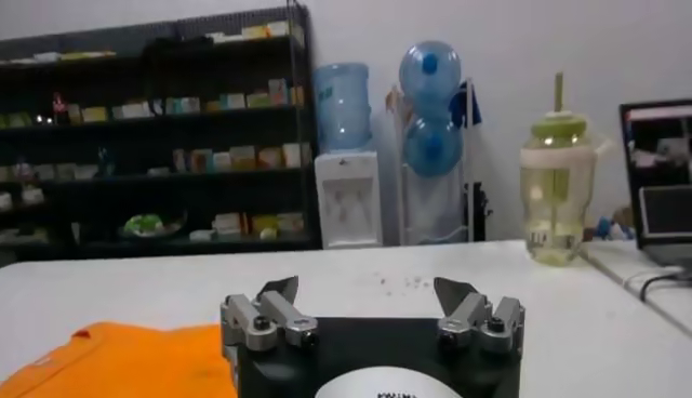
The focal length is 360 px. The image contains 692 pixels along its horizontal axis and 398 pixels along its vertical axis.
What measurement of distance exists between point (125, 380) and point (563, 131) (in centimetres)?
65.8

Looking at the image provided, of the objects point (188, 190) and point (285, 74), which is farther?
point (188, 190)

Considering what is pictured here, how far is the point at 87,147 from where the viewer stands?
218.4cm

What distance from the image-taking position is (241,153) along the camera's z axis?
1990 millimetres

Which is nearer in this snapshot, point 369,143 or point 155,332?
point 155,332

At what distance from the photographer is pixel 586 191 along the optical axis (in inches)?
21.24

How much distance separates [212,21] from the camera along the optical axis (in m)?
1.92

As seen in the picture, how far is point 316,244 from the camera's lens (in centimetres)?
193.5

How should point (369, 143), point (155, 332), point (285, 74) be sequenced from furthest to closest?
point (285, 74), point (369, 143), point (155, 332)

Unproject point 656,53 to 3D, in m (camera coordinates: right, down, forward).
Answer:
(1.515, -0.725, 1.736)

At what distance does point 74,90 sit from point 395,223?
2.08m

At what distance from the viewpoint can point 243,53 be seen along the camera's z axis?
1862 mm

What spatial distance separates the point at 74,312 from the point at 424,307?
0.55 meters

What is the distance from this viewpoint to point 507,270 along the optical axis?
0.57 metres

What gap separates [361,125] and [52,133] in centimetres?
195.9

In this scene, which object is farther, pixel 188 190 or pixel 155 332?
pixel 188 190

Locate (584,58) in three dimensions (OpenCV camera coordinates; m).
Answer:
(1.185, -0.715, 1.773)

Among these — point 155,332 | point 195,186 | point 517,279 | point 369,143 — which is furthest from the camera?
point 195,186

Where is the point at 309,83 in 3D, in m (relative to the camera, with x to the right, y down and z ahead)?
(-0.222, -0.641, 1.946)

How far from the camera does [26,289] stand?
665 millimetres

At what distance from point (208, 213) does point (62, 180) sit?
2.593ft

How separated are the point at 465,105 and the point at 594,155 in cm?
115.7

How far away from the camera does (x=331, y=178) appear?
1.68m
